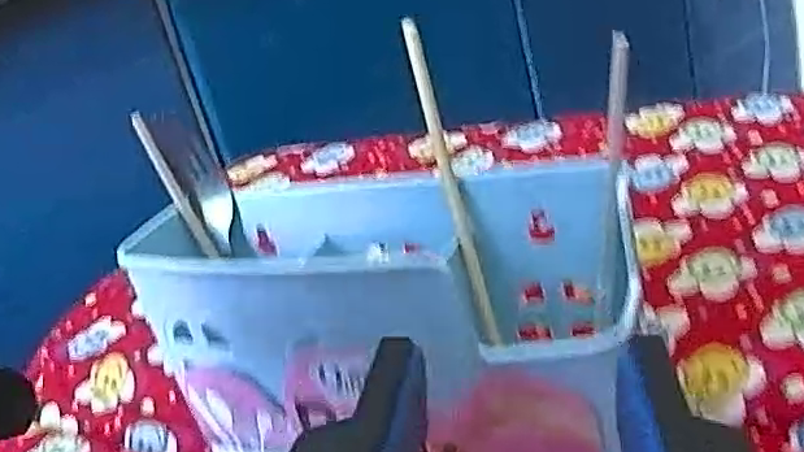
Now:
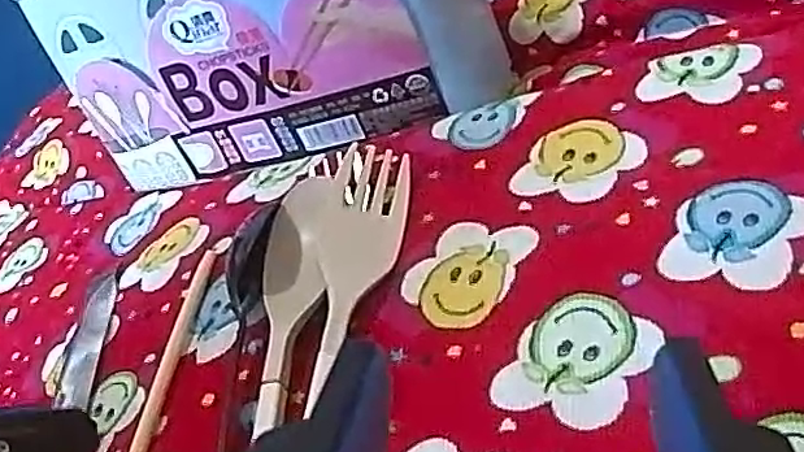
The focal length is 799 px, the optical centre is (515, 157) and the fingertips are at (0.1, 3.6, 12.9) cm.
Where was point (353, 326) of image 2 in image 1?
out of view
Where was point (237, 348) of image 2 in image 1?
out of view
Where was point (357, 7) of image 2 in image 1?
[541, 407]
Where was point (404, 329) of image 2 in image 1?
out of view
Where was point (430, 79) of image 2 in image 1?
out of view
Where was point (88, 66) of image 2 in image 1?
[207, 369]
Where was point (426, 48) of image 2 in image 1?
out of view
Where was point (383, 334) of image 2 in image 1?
out of view
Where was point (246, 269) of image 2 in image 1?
out of view
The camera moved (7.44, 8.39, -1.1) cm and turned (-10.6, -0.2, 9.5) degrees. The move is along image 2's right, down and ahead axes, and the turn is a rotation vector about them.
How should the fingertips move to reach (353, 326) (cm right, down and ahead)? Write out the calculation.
Match in image 1: out of view, so can't triangulate
Depth by eye ≈ 21.5 cm
Right of the camera ≈ -4.5 cm
Down from the camera ≈ 4.7 cm
From the fingertips = (right, down, depth) - fingertips = (-4.5, 4.7, 21.5) - (0.1, 3.6, 12.9) = (-4.6, 1.1, 8.6) cm
Between the fingers? no
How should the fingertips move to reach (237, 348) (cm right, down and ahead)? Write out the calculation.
Match in image 1: out of view, so can't triangulate
Depth by eye ≈ 22.4 cm
Right of the camera ≈ -8.3 cm
Down from the camera ≈ 5.7 cm
From the fingertips = (right, down, depth) - fingertips = (-8.3, 5.7, 22.4) - (0.1, 3.6, 12.9) = (-8.4, 2.1, 9.5) cm
Between the fingers? no
